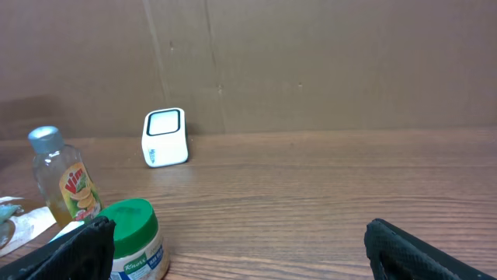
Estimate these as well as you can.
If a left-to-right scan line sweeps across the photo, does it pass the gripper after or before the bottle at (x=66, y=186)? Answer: After
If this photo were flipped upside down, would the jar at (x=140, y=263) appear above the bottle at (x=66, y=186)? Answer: Yes
